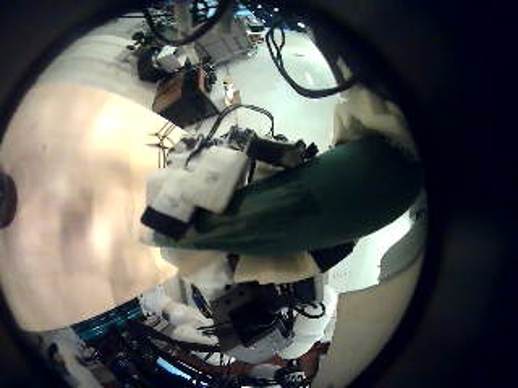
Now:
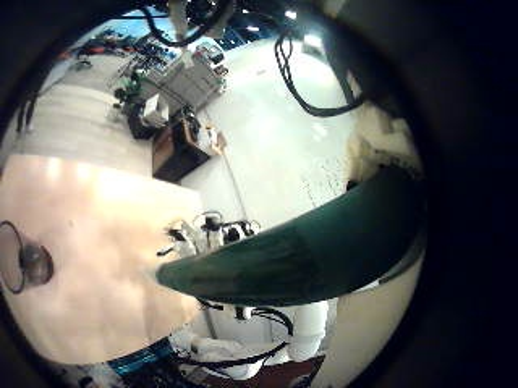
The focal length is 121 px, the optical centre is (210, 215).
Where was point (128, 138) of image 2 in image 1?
[133, 78]
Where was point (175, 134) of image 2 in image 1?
[187, 81]
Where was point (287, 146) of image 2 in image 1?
[305, 127]
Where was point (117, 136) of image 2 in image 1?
[121, 75]
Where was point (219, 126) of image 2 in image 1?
[238, 86]
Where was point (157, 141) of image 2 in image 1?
[165, 85]
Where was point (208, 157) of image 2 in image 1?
[217, 112]
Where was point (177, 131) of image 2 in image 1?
[189, 78]
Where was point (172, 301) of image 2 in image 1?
[147, 257]
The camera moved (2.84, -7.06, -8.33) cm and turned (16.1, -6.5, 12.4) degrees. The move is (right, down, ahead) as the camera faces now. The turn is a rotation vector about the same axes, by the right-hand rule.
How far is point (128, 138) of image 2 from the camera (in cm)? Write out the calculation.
Match in image 1: (133, 78)
Lens distortion: too large to triangulate
Estimated depth ~ 128.3 cm
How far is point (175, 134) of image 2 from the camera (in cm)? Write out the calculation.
Match in image 1: (187, 81)
Lens distortion: too large to triangulate
Estimated depth ~ 130.8 cm
